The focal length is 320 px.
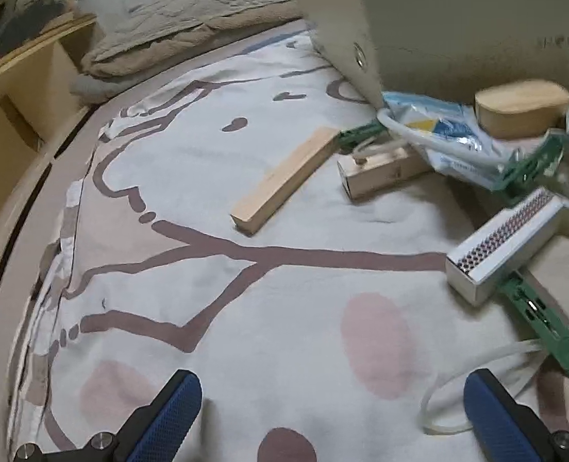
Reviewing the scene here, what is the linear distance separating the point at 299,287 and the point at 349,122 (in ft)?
0.487

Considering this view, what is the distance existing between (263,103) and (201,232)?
174 millimetres

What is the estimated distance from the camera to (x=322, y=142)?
0.689 ft

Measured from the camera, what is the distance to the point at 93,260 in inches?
8.03

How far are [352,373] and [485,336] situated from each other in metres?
0.055

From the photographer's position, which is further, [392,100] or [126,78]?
[126,78]

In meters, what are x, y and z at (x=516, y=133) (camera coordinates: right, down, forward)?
(0.145, -0.071, 0.159)

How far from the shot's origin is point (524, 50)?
17.1 cm

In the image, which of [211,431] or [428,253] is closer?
[211,431]

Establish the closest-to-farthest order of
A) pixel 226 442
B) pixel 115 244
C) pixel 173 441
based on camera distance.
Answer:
pixel 173 441 < pixel 226 442 < pixel 115 244

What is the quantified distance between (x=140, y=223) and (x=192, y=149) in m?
0.092

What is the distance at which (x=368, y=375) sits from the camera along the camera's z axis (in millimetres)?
106

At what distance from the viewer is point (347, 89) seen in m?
0.278

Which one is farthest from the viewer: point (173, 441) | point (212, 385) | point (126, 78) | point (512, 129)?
point (126, 78)

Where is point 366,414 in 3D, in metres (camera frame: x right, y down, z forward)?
(0.028, 0.065, 0.096)

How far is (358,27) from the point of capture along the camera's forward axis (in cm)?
18.1

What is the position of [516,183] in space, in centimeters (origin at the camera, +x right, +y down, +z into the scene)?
(9.9, -2.5, 11.1)

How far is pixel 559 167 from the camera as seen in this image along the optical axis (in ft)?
0.374

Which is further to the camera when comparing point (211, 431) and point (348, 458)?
point (211, 431)

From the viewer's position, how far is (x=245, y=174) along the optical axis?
0.741ft

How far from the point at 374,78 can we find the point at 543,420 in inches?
8.85

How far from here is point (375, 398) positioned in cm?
9.9

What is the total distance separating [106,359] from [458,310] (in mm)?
178
